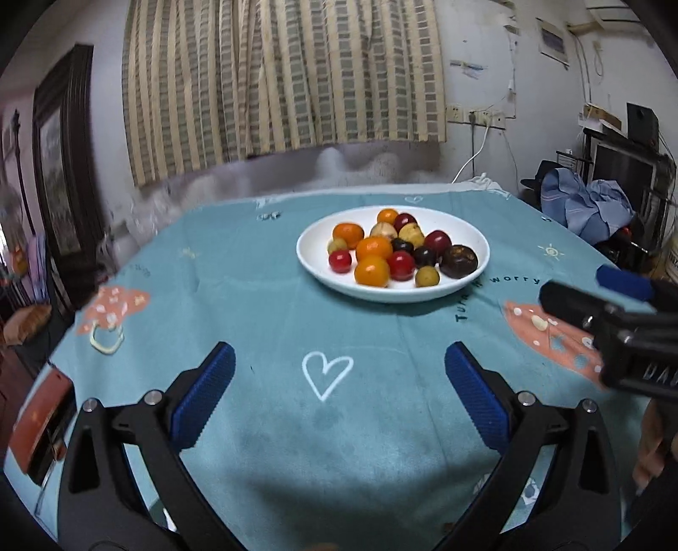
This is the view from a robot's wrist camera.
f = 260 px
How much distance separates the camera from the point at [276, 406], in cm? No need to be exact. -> Maybe 17 cm.
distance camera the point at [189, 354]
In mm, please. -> The depth is 216 mm.
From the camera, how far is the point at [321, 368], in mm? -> Around 205 mm.
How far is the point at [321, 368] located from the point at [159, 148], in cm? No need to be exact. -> Around 119 cm.
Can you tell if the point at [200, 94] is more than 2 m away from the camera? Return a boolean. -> false
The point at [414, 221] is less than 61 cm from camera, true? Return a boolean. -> true
